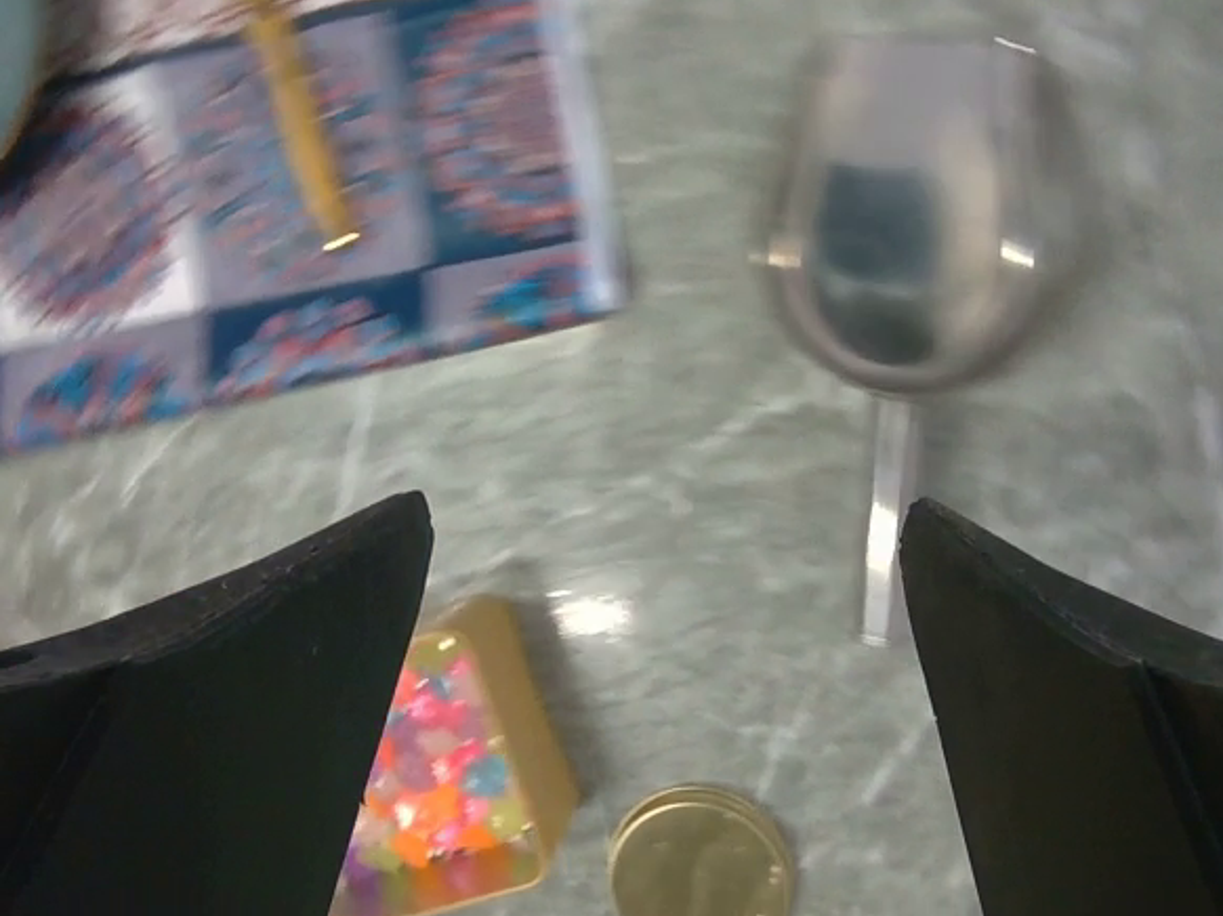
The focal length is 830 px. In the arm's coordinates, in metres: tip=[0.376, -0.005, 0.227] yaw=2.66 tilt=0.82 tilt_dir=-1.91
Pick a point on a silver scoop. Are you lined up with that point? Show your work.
Silver scoop: at (913, 265)
Where the gripper would land if lowered vertically: (754, 426)
Offset right in the image: about 0.066 m
Offset up in the image: about 0.068 m
Image right, in the arm's axes = (cos(yaw), sin(yaw)) = (cos(2.66), sin(2.66)) = (-0.886, 0.463)
Image up, in the arm's axes = (-sin(yaw), cos(yaw)) = (-0.463, -0.886)
Move = offset right * image right + offset up * image up = 0.066 * (-0.886, 0.463) + 0.068 * (-0.463, -0.886) = (-0.090, -0.030) m
New position = tip + move = (0.376, -0.005) + (-0.090, -0.030) = (0.286, -0.035) m
Distance to move = sqrt((-0.090)^2 + (-0.030)^2) = 0.095 m
Lined up (within 0.02 m)? 0.095 >= 0.02, so no
